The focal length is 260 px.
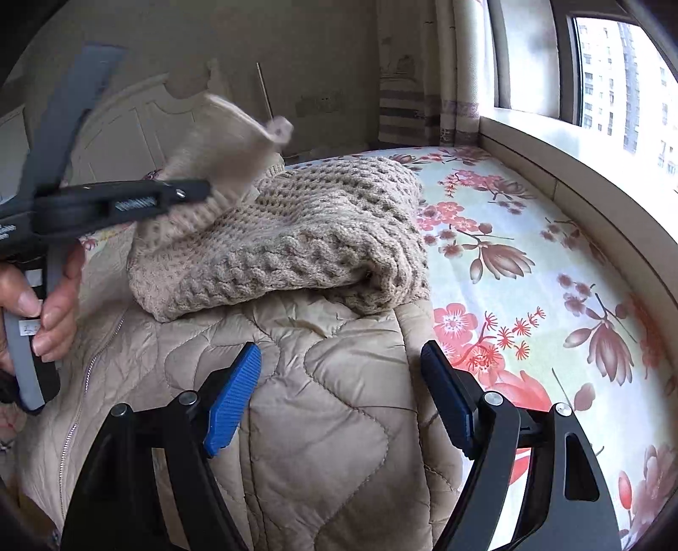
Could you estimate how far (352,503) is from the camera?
0.074 metres

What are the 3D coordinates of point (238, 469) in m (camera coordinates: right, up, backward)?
(-0.046, -0.085, -0.088)

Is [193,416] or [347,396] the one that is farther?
[347,396]

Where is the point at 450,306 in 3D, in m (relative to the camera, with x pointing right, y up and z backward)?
(0.075, -0.018, -0.169)

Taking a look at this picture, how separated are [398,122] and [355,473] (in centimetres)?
87.9

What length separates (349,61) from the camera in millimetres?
795

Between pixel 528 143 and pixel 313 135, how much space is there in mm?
964

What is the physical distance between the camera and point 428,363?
0.102 meters

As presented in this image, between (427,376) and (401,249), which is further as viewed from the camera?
(401,249)

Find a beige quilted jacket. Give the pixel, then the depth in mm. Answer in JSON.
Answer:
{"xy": [331, 407], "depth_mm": 106}

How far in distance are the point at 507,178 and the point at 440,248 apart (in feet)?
0.690

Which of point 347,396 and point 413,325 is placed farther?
point 413,325

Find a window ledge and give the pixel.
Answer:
[593,178]

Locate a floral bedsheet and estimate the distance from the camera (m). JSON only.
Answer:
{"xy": [530, 271], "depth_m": 0.175}

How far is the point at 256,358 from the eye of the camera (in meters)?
0.114

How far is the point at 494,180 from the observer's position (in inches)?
11.76

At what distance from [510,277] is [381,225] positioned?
0.126 meters

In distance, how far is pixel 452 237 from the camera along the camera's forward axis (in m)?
0.221

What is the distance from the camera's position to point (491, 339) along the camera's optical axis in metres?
0.143

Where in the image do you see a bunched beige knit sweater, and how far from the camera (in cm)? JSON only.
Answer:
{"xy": [305, 237], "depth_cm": 12.6}

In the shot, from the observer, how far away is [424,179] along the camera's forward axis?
31.9cm
